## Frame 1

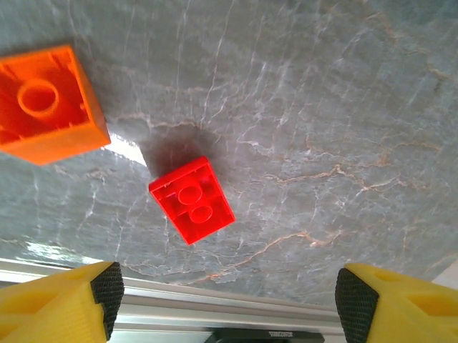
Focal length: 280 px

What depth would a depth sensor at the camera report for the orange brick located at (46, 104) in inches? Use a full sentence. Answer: The scene depth at the orange brick located at (46, 104) is 4.1 in.
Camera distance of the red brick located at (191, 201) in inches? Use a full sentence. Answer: From where the picture was taken, the red brick located at (191, 201) is about 5.8 in away.
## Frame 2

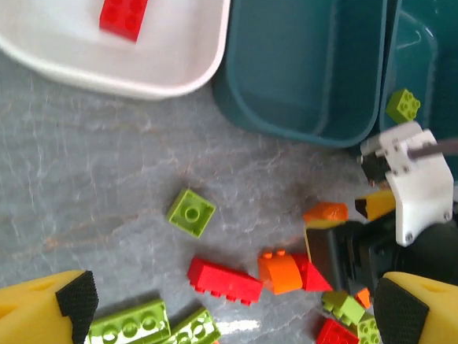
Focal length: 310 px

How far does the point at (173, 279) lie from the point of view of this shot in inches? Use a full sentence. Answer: The point at (173, 279) lies at roughly 11.2 in from the camera.
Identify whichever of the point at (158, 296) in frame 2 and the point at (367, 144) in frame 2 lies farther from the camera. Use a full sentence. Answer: Out of the point at (158, 296) in frame 2 and the point at (367, 144) in frame 2, the one further from the camera is the point at (158, 296) in frame 2.
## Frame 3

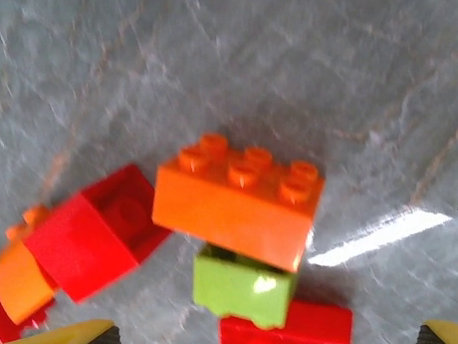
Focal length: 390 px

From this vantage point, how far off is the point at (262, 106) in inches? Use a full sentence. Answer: The scene depth at the point at (262, 106) is 5.2 in.
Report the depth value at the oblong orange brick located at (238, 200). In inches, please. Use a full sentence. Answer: By my estimate, the oblong orange brick located at (238, 200) is 4.3 in from the camera.
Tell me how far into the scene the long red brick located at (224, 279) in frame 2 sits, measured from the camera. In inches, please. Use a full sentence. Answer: From the lens, the long red brick located at (224, 279) in frame 2 is about 10.7 in away.
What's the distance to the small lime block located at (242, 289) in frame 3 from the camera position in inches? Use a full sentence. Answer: The small lime block located at (242, 289) in frame 3 is at a depth of 4.8 in.
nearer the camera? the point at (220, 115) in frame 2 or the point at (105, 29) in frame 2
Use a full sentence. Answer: Of the two, the point at (220, 115) in frame 2 and the point at (105, 29) in frame 2, the one nearest the camera is the point at (105, 29) in frame 2.
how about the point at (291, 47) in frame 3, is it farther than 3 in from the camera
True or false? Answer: True
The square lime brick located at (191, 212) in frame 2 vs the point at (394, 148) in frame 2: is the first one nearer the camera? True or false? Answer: False
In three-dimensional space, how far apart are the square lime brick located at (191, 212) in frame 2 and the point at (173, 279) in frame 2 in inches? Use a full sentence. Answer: The point at (173, 279) in frame 2 lies at a distance from the square lime brick located at (191, 212) in frame 2 of about 2.6 in.
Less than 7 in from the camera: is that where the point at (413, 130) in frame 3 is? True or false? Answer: True
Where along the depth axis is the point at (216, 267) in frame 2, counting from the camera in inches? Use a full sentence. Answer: Relative to the camera, the point at (216, 267) in frame 2 sits at a depth of 10.8 in.
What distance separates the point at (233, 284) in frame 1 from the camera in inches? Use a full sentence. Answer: The scene depth at the point at (233, 284) in frame 1 is 9.6 in.
